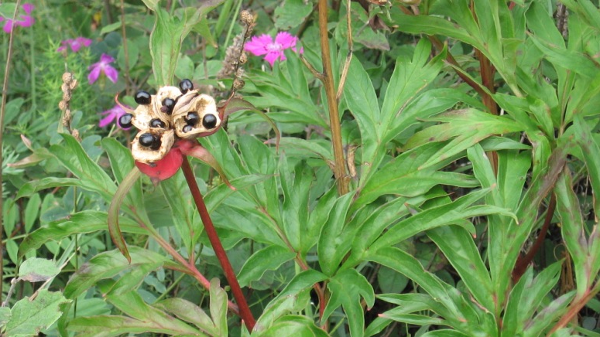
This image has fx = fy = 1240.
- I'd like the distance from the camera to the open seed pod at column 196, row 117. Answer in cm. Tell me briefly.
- 65.5 centimetres, roughly.
